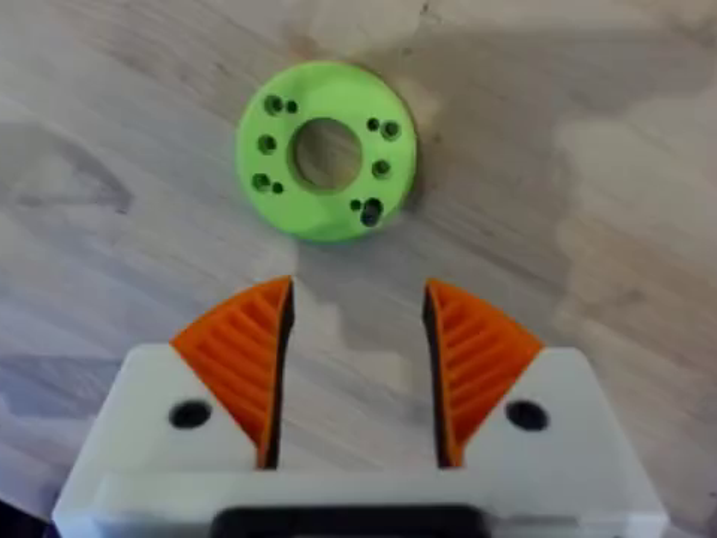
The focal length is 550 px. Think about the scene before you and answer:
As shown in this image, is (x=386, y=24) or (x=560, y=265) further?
(x=560, y=265)

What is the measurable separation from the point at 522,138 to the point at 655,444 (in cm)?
19.4

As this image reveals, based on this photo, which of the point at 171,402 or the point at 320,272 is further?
the point at 320,272

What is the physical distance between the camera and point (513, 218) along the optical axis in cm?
28.6

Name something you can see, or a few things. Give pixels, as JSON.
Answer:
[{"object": "lime-green ring", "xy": [327, 150]}]

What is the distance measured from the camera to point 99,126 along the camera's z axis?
0.289 meters

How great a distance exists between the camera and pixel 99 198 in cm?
30.1

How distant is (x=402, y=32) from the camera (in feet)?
0.868

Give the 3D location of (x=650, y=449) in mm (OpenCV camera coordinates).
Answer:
(168, 104, 321)

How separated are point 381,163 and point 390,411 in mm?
148

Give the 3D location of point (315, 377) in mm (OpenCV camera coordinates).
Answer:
(-25, 64, 324)

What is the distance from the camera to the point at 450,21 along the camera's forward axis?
262 millimetres

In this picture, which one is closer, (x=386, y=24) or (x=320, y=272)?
(x=386, y=24)

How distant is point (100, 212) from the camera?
303 millimetres

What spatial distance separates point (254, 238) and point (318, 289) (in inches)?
1.79

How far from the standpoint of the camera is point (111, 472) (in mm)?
99

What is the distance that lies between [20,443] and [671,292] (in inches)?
16.07

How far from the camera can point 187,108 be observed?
11.12 inches
